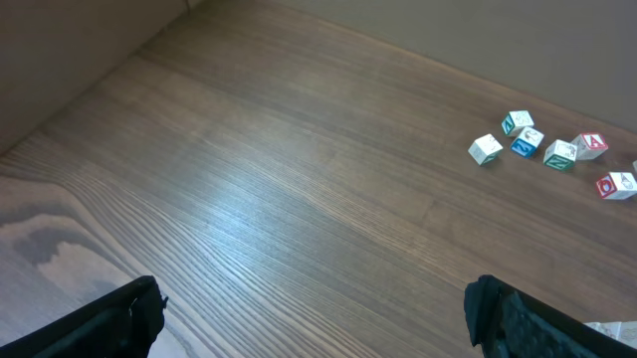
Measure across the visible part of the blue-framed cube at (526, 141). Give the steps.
True size ≈ 4.3 cm
Endpoints: (519, 155), (533, 130)
Size in the image = √((533 − 519)² + (155 − 130)²) = 29 px
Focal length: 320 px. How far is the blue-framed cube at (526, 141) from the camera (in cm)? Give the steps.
Distance from the camera = focal length × true size / size in the image = 320 × 4.3 / 29 = 47.4 cm
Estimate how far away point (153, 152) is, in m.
0.52
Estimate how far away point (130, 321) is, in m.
0.08
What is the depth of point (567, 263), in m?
0.43
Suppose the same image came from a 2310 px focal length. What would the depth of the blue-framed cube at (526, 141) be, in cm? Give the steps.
Distance from the camera = focal length × true size / size in the image = 2310 × 4.3 / 29 = 342.5 cm
